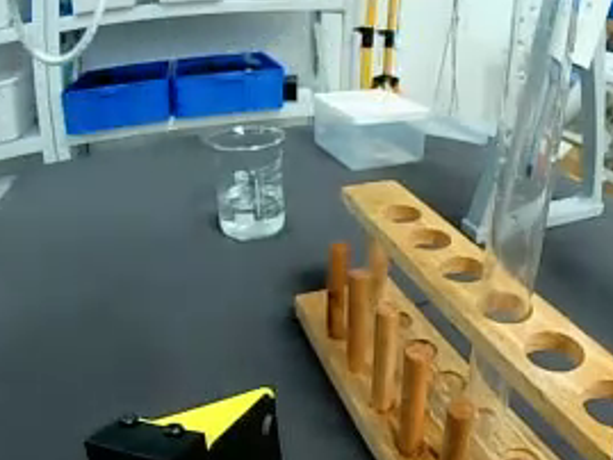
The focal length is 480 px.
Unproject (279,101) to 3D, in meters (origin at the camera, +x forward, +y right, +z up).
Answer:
(1.769, -0.117, 0.476)

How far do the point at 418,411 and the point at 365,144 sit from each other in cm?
40.3

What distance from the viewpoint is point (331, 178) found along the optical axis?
534mm

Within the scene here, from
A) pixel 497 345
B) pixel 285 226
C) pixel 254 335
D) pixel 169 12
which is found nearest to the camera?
pixel 497 345

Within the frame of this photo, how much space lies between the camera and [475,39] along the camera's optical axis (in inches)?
99.05

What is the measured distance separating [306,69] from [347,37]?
0.596 meters

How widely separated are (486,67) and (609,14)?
262.4 centimetres

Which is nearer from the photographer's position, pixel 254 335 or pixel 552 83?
pixel 552 83

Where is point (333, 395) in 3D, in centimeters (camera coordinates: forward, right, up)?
(25.2, 1.2, -8.9)

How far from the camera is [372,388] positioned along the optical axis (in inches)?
8.60

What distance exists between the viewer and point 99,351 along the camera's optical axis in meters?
0.291

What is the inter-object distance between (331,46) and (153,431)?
92.54 inches

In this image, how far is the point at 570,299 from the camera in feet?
1.006

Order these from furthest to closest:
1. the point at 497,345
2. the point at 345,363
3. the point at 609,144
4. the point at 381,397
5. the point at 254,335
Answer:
the point at 609,144 → the point at 254,335 → the point at 345,363 → the point at 381,397 → the point at 497,345

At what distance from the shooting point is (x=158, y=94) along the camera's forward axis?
5.336 feet

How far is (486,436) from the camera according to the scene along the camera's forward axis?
19.7 centimetres

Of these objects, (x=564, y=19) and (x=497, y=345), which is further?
(x=497, y=345)

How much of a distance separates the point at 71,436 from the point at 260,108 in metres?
1.629

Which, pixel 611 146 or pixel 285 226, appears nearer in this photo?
pixel 285 226

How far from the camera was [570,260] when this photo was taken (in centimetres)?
35.5

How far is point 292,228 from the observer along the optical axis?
0.431m

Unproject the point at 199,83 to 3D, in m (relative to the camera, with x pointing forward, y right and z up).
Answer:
(1.639, -0.403, 0.508)

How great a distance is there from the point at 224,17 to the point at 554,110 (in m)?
2.273
